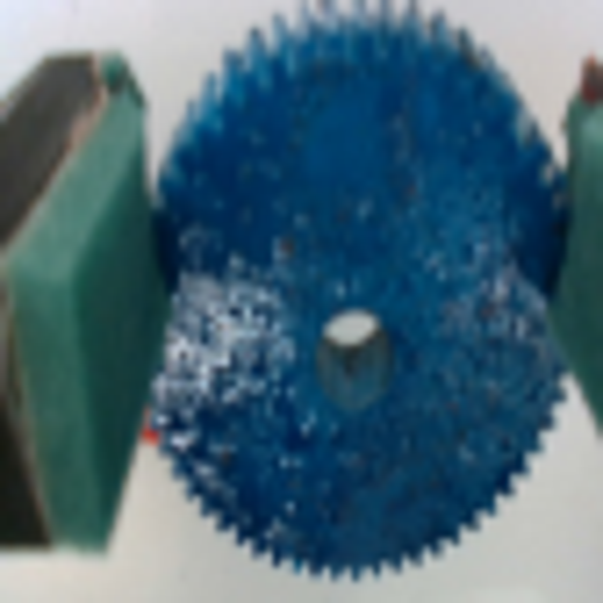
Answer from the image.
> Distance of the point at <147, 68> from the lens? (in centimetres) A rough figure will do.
approx. 24 cm
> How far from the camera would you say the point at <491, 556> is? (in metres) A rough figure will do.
approx. 0.30 m
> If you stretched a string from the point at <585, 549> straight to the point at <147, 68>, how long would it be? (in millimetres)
approx. 379 mm
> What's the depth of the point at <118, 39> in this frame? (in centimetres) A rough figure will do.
approx. 24 cm
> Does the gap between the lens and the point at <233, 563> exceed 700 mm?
no
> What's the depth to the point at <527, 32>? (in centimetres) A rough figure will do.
approx. 26 cm
